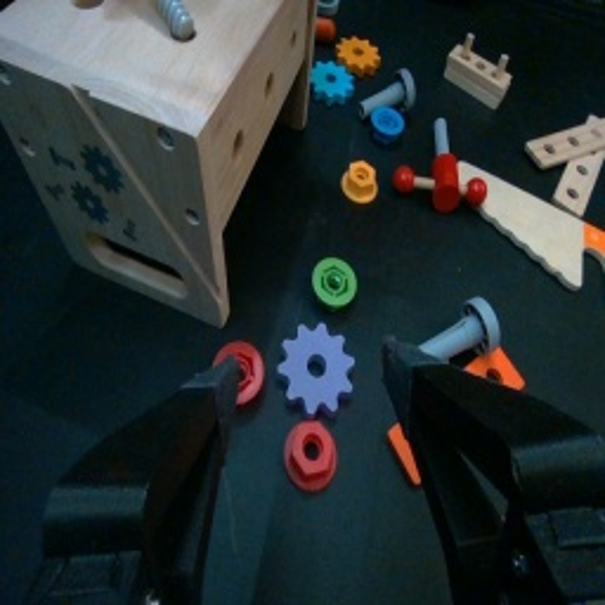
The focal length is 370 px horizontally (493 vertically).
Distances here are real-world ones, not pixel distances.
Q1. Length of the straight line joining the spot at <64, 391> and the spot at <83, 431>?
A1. 0.025m

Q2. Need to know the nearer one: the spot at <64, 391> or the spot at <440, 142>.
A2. The spot at <64, 391>

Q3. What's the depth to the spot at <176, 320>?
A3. 0.255m

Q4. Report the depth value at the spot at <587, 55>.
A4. 0.449m

